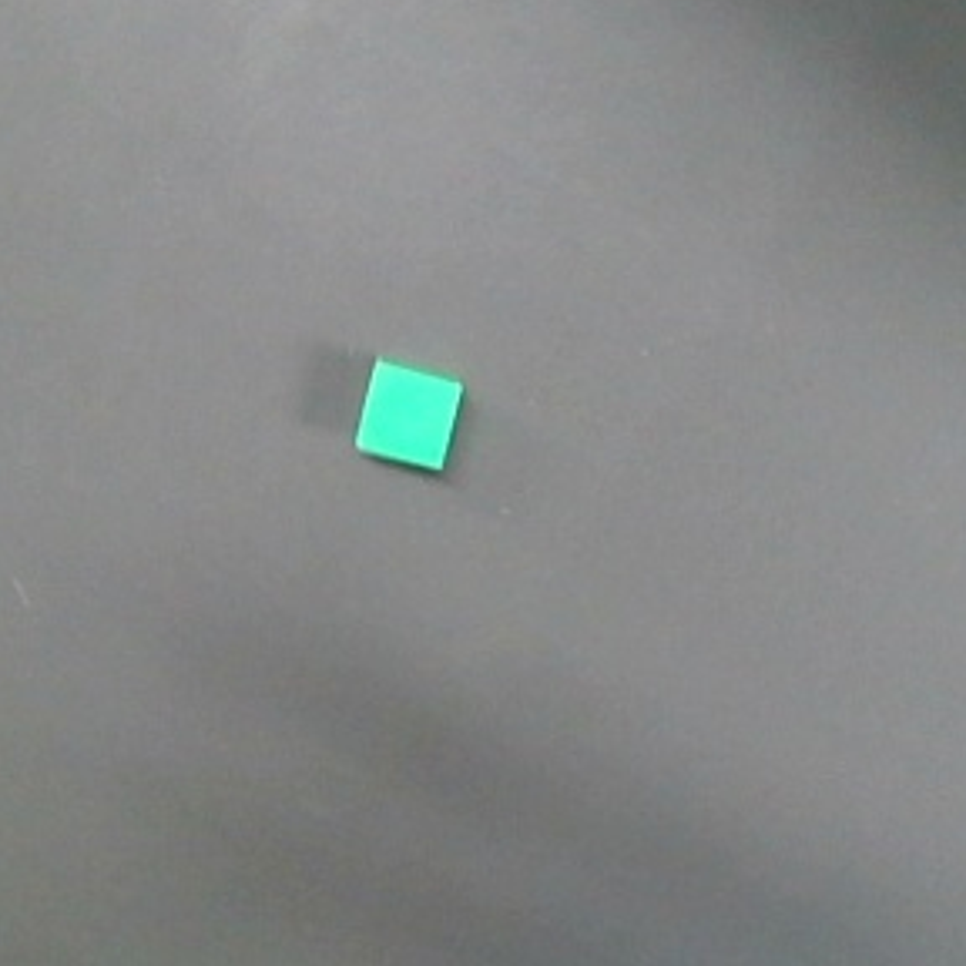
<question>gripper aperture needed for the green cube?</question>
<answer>around 3.7cm</answer>
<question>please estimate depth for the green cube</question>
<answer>around 53.5cm</answer>
